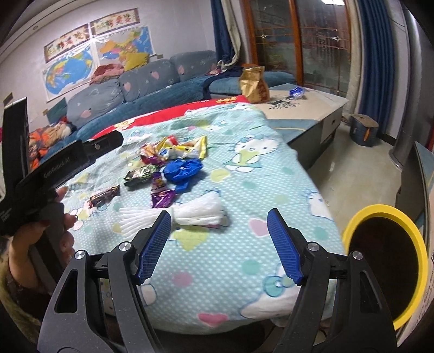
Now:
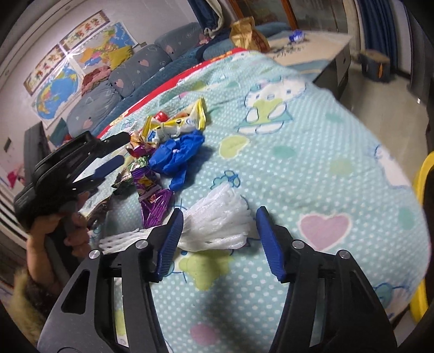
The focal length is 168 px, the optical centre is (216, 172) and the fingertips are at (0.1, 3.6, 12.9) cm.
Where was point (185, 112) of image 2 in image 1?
[192, 143]
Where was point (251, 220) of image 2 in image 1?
[223, 214]
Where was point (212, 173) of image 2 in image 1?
[204, 187]
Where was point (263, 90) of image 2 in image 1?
[248, 143]
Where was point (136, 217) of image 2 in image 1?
[142, 204]
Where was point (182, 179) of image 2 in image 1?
[185, 186]
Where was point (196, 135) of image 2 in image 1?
[198, 161]
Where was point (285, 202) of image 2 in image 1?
[243, 209]
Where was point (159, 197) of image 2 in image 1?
[167, 194]
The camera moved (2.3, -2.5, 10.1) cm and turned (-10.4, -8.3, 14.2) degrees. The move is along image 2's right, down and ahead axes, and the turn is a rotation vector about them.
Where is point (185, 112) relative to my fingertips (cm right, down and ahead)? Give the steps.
In image 1: (192, 143)
Lens distortion: small
Corrected for the turn = (192, 143) rotated by (10.4, 8.3, -14.2) degrees = (205, 115)
Disparity in x = 205 - 185 = 20 px
Pixels from centre = 205 - 216 = -11 px
Depth = (focal length * move right - pixels from centre * move ahead) / disparity = (168 * 2.3 - (-11) * 10.1) / 20 = (386.4 - (-111.1)) / 20 = 497.5 / 20 = 24.9 cm
Right of the camera: about -4.9 cm
Down from the camera: about -9.5 cm
From the fingertips = (right, down, depth) - fingertips = (-4.9, -9.5, 24.9) - (0.1, 3.6, 12.9) = (-5.0, -13.1, 12.0) cm
Between the fingers? no
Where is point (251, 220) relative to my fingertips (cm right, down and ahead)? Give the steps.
In image 1: (223, 214)
Lens distortion: small
Corrected for the turn = (223, 214) rotated by (10.4, 8.3, -14.2) degrees = (253, 177)
Disparity in y = 177 - 220 = -43 px
Pixels from centre = 177 - 172 = 5 px
Depth = (focal length * move down - pixels from centre * move ahead) / disparity = (168 * (-2.5) - 5 * 10.1) / (-43) = (-420 - 50.5) / (-43) = -470.5 / (-43) = 10.9 cm
Right of the camera: about 2.4 cm
Down from the camera: about 3.2 cm
From the fingertips = (right, down, depth) - fingertips = (2.4, 3.2, 10.9) - (0.1, 3.6, 12.9) = (2.3, -0.4, -2.0) cm
Between the fingers? maybe
